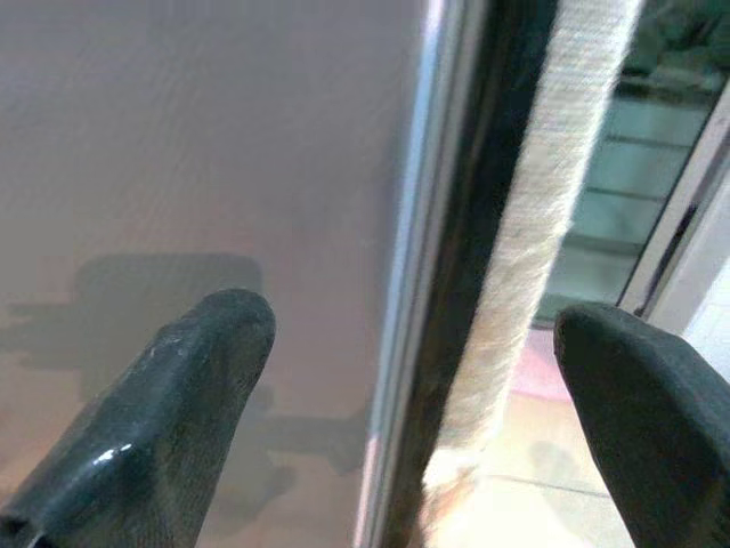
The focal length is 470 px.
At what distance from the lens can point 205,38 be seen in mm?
93

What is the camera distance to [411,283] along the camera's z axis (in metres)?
0.12

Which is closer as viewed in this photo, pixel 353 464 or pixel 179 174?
pixel 179 174

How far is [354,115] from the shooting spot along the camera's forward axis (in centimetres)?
10.0

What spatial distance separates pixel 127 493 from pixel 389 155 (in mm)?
81

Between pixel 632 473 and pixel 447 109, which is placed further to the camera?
pixel 447 109

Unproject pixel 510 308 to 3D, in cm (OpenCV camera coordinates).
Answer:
(4.0, 0.9, 13.1)

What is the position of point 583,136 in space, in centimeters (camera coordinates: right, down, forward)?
(4.9, -3.2, 10.5)

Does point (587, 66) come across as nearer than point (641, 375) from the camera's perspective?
No

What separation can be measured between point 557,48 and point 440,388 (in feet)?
0.32

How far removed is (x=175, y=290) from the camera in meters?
0.13

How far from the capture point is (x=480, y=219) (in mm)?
113

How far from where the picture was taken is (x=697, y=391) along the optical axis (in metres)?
0.07

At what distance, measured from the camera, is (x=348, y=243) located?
0.12m

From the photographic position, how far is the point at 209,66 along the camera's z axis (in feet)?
0.31

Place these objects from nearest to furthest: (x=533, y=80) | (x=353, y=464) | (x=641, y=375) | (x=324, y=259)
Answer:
1. (x=641, y=375)
2. (x=533, y=80)
3. (x=324, y=259)
4. (x=353, y=464)

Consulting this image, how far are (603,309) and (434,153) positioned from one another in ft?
0.16

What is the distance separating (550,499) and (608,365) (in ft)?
3.40

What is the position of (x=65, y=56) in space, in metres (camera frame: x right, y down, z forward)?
(-0.064, -0.046, 0.097)

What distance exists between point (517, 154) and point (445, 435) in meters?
0.10

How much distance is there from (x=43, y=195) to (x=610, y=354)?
5.33 inches

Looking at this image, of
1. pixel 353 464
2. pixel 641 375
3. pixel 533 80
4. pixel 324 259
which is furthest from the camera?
pixel 353 464

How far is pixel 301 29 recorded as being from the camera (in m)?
0.09
